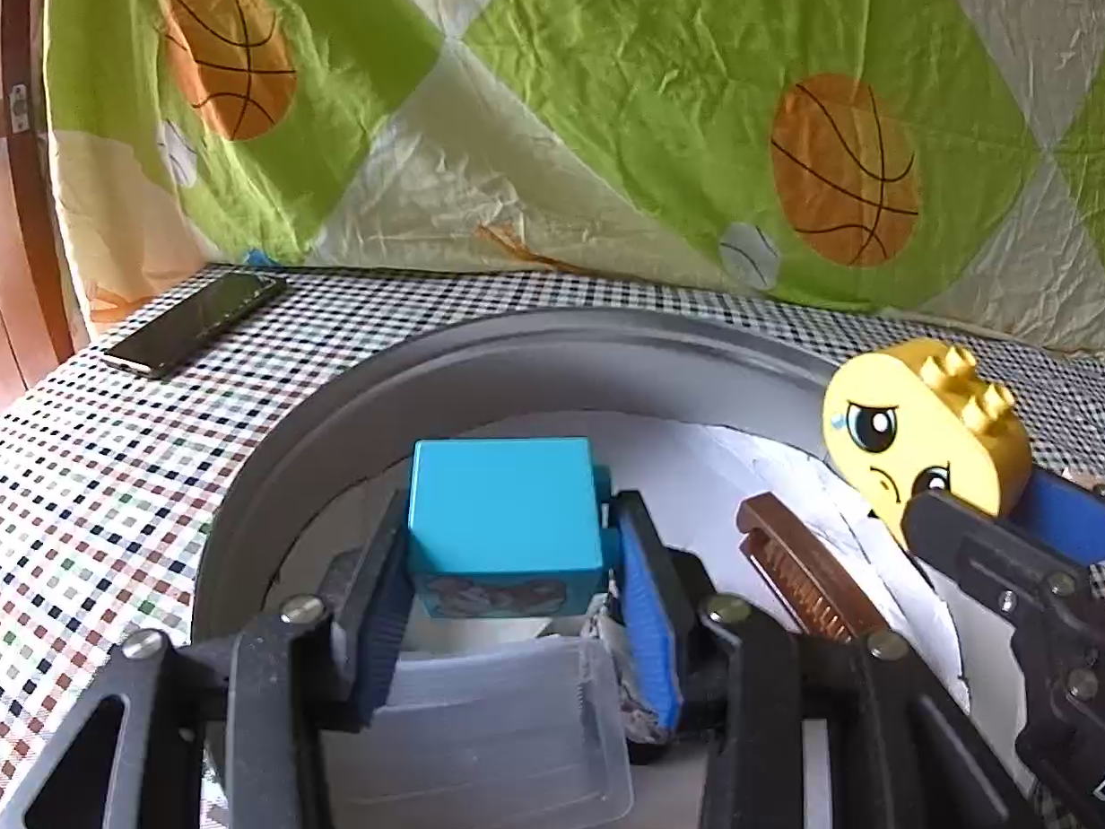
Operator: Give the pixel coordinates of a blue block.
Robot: (501, 512)
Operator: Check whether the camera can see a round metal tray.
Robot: yep
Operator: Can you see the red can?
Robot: nope
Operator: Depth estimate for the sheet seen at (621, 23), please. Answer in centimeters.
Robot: approx. 32.9 cm
